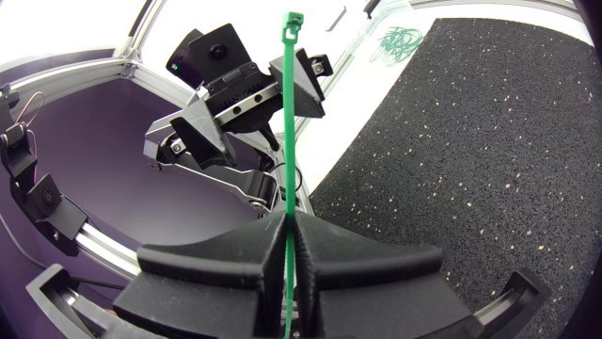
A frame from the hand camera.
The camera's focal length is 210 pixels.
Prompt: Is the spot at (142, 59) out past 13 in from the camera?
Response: Yes.

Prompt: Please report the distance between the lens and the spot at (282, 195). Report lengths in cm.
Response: 50.8 cm.

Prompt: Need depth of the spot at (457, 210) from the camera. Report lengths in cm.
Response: 20.8 cm.

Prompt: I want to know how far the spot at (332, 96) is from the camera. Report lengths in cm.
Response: 73.6 cm.

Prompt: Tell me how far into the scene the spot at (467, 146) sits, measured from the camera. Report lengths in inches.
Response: 9.0 in.

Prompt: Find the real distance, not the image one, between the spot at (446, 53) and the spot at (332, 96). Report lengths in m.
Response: 0.456 m.

